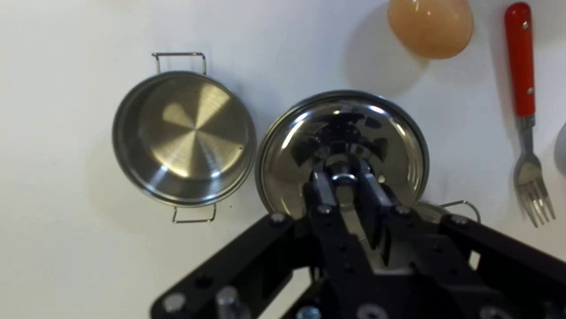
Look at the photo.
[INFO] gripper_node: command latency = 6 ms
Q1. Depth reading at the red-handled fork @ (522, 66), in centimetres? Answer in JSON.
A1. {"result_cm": 24.0}

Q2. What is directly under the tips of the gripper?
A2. A shiny round metal lid is under the gripper's tips.

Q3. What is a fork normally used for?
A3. A fork is normally used for picking up and eating food.

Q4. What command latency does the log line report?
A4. 6 ms

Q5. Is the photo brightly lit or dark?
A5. Brightly lit

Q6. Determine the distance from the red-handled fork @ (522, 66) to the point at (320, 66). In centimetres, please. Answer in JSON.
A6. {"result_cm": 14.8}

